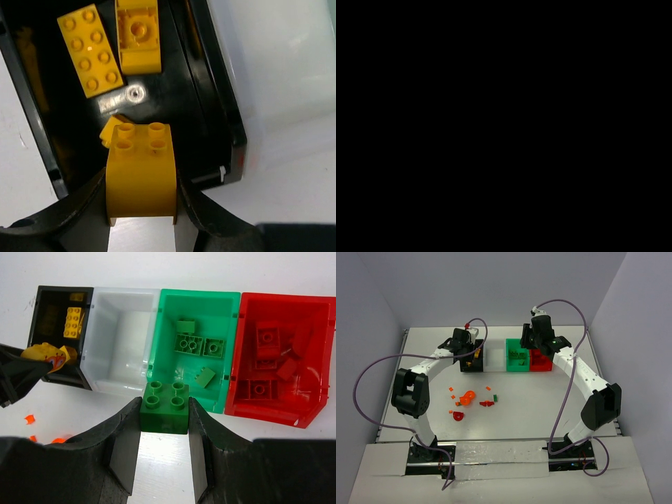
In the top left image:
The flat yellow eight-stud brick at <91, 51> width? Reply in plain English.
I'd estimate 1.3 inches.
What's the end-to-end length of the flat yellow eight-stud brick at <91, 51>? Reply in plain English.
Roughly 2.5 inches.
